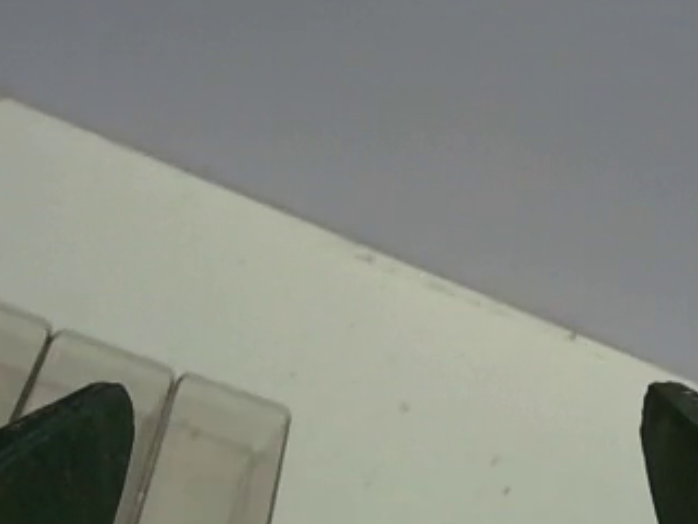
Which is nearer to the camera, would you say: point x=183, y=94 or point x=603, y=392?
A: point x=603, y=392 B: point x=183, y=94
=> B
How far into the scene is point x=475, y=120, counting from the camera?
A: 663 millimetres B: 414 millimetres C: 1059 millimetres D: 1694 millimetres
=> A
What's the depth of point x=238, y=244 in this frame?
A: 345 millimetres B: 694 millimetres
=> B
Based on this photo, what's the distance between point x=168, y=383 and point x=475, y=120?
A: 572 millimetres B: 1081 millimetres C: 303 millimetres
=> C
